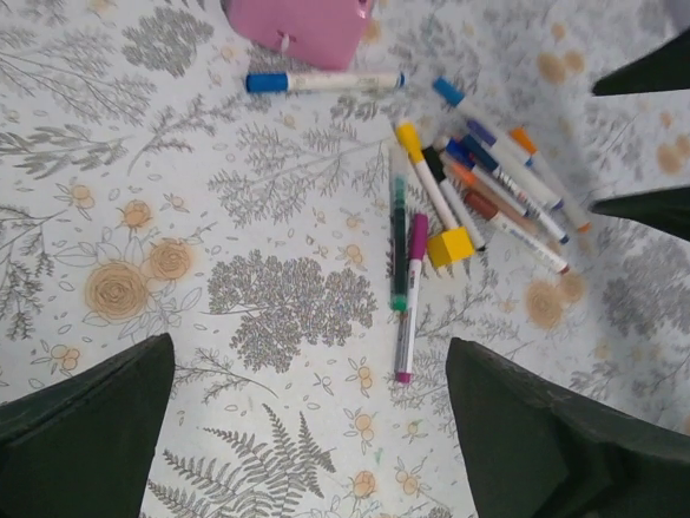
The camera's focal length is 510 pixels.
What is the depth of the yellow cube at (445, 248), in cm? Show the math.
Physical size ≈ 3.4 cm
Edges: (429, 255), (468, 239)
Size in pixels = sqrt((468 - 429)^2 + (255 - 239)^2) = 42 px
Depth = focal length * physical size / size in pixels = 510 * 3.4 / 42 = 41.3 cm
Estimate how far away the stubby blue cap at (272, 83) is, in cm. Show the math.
Physical size ≈ 3.3 cm
Edges: (245, 83), (288, 83)
Size in pixels = 288 - 245 = 43 px
Depth = focal length * physical size / size in pixels = 510 * 3.3 / 43 = 39.1 cm
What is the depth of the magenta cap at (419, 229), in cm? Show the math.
Physical size ≈ 4.0 cm
Edges: (417, 259), (421, 213)
Size in pixels = sqrt((421 - 417)^2 + (259 - 213)^2) = 46 px
Depth = focal length * physical size / size in pixels = 510 * 4.0 / 46 = 44.3 cm
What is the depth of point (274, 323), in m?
0.370
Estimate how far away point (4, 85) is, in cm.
33.8
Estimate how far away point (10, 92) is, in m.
0.339
